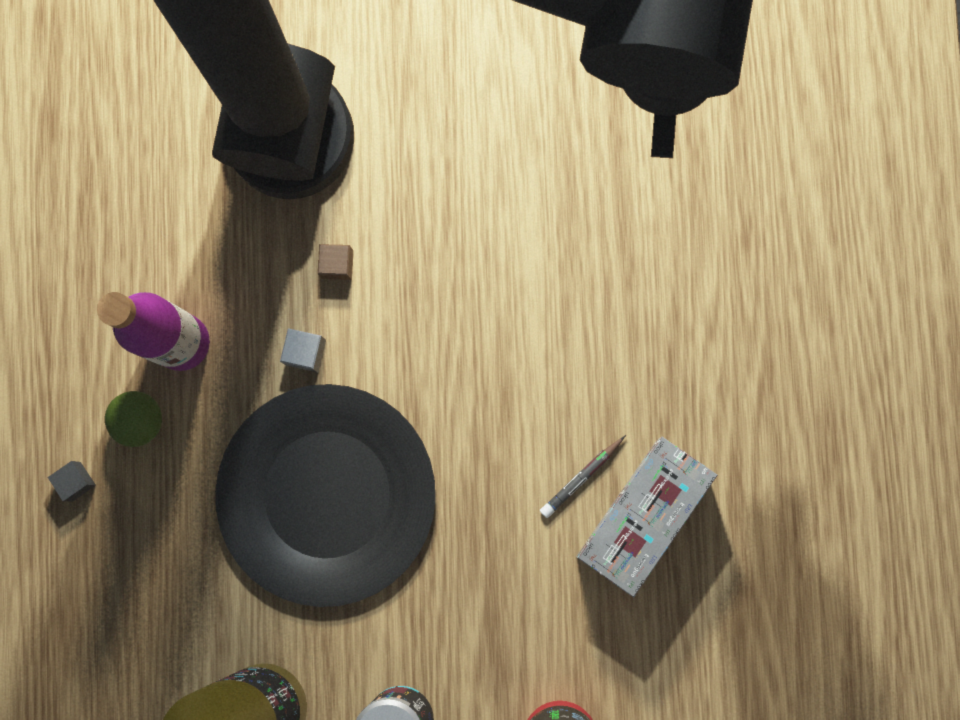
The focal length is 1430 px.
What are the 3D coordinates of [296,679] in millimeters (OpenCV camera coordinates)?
(-184, 321, 1439)

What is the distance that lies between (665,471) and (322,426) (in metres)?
0.354

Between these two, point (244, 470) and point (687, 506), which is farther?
point (244, 470)

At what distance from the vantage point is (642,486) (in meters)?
1.368

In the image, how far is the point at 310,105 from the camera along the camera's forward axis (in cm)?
138.1

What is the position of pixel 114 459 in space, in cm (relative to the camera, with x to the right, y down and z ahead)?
(-37.7, 10.3, 147.7)

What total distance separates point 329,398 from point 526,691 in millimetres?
355

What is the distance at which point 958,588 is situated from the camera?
4.658 ft

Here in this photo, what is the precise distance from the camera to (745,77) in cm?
149.0

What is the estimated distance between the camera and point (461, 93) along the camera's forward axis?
1503 mm

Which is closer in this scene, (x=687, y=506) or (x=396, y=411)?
(x=687, y=506)

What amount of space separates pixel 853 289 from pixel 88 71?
834 mm

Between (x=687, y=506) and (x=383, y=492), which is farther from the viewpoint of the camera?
(x=383, y=492)

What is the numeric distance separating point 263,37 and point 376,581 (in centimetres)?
56.9

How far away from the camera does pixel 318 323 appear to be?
1.483 meters

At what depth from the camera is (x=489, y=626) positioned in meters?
1.438

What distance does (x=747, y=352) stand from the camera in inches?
57.36
